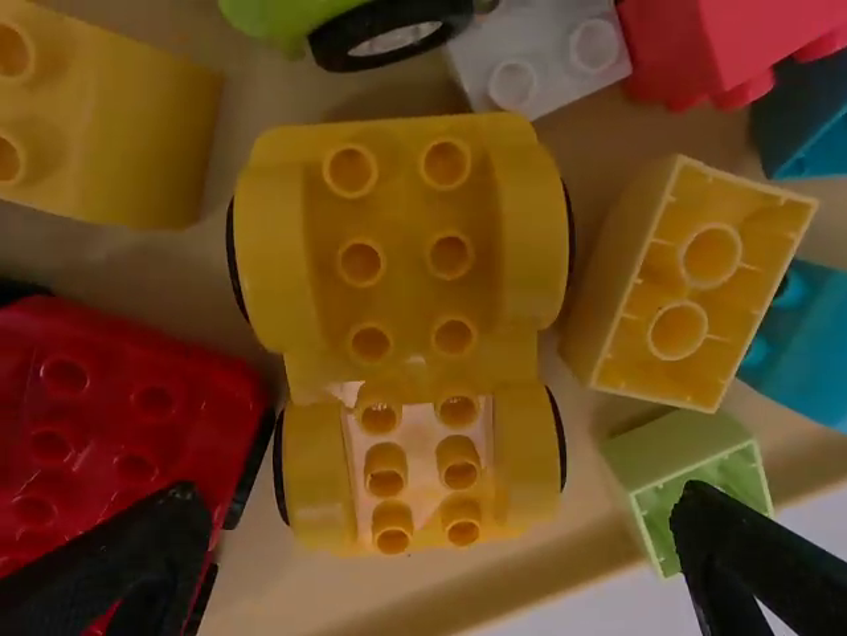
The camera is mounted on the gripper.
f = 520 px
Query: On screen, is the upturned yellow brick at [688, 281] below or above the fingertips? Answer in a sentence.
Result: In the camera image, the upturned yellow brick at [688, 281] is above the fingertips.
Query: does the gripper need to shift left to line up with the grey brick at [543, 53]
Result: no
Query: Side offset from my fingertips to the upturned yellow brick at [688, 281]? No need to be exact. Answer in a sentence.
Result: I'd say 5cm to the right.
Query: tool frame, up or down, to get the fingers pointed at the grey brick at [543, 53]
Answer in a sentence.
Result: Go up.
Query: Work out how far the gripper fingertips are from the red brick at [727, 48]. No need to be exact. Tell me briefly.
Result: Roughly 9cm.
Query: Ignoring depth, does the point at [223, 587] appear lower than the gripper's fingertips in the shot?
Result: Yes.
